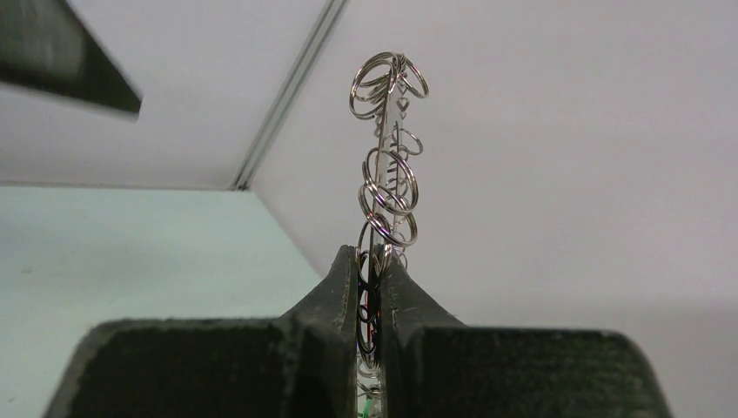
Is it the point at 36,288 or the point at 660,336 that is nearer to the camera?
the point at 36,288

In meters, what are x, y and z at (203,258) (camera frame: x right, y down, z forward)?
(-0.300, 0.085, 0.662)

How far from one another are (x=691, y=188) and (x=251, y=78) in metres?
0.771

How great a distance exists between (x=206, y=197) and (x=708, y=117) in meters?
0.853

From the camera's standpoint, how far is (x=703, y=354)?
1.559 feet

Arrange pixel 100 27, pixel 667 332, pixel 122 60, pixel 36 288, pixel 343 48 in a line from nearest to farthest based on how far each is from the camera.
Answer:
1. pixel 36 288
2. pixel 667 332
3. pixel 100 27
4. pixel 122 60
5. pixel 343 48

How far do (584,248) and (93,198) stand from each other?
78.8 centimetres

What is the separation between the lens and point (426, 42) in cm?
67.7

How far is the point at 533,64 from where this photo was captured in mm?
579

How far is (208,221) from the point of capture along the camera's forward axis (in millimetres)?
744

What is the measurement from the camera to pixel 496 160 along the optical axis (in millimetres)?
614

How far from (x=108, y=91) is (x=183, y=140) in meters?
0.646

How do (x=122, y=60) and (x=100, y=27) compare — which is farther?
(x=122, y=60)

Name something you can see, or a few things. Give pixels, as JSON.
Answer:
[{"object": "ring", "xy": [388, 169]}]

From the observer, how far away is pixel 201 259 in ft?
2.159

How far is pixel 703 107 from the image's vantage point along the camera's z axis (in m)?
0.469

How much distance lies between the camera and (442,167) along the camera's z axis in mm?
665

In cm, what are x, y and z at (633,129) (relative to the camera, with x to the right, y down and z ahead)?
(36.0, -11.2, 51.1)
